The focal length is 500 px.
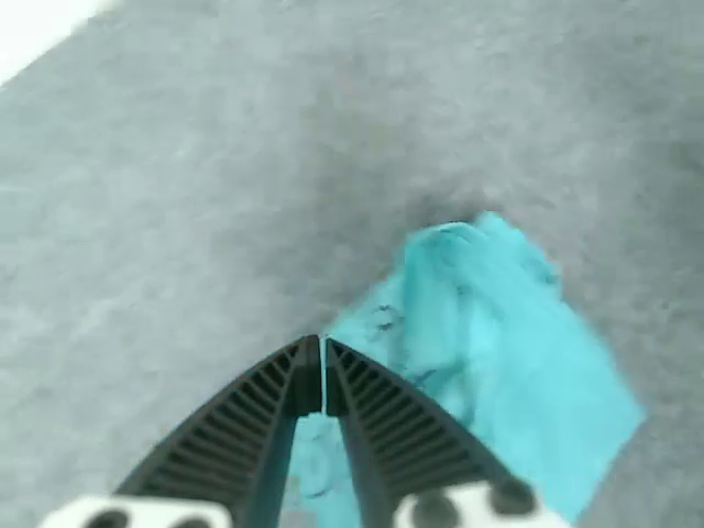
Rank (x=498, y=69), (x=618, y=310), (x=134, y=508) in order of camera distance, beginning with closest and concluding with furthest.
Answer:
(x=134, y=508)
(x=618, y=310)
(x=498, y=69)

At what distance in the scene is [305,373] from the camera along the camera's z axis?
0.121m

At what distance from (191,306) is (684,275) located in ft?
0.883

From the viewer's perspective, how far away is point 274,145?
296mm

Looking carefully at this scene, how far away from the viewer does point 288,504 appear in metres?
0.251

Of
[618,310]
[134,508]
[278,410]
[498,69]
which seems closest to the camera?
[134,508]

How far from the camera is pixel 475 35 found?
0.307 m

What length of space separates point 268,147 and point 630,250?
8.36 inches

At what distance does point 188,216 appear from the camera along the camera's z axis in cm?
28.8

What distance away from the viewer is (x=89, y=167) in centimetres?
29.8

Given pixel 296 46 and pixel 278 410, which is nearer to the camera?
pixel 278 410

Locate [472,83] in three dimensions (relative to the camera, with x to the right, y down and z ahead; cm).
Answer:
(7.3, -11.0, 30.0)

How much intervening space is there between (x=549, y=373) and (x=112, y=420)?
225 mm

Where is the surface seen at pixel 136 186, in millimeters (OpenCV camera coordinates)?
(-126, -46, 294)

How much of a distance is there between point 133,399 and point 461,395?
17.2cm

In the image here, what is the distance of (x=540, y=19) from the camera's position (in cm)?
30.8

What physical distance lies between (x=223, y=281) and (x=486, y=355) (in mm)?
146

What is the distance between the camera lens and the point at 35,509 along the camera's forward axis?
256 millimetres

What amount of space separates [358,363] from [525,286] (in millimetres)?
153

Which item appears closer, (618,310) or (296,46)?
(618,310)

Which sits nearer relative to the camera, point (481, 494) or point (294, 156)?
point (481, 494)

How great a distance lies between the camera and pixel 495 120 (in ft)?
0.963

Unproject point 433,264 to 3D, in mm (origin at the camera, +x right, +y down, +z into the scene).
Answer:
(43, 0, 254)
